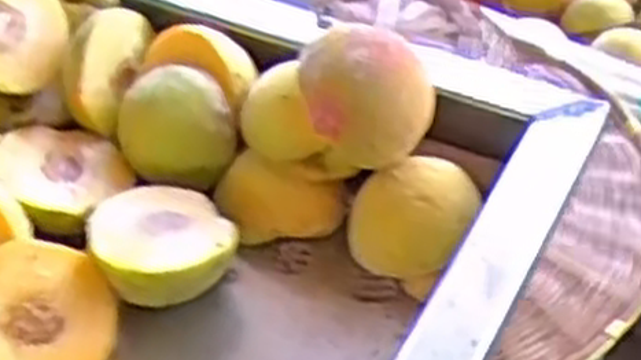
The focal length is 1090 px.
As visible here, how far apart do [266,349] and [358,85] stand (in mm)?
116

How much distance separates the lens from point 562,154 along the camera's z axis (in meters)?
0.46

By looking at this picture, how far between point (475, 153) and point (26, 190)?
0.20m

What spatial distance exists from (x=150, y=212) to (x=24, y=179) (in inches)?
2.48

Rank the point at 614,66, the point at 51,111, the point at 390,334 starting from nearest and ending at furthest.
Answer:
the point at 390,334, the point at 51,111, the point at 614,66

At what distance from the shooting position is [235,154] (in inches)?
19.36

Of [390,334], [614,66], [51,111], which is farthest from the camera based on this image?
[614,66]

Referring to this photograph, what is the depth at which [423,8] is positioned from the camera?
630 millimetres

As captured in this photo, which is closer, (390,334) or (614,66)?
(390,334)

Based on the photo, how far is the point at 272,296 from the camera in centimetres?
47.8

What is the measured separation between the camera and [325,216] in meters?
0.48

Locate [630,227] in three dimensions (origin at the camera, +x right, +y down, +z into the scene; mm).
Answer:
(199, 30, 687)

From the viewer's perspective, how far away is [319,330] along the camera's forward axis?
461mm

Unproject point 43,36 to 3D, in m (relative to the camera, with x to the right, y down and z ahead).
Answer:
(-0.128, -0.066, 0.520)

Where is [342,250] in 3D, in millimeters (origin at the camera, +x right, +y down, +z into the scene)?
(10, 32, 495)

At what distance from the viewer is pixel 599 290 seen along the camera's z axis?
656 mm

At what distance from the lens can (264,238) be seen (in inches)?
19.20

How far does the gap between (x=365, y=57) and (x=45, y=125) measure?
165mm

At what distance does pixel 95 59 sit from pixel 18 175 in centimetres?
6.5

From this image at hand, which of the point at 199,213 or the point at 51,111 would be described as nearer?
the point at 199,213

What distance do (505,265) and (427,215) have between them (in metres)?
0.06

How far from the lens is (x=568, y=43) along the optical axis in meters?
0.82
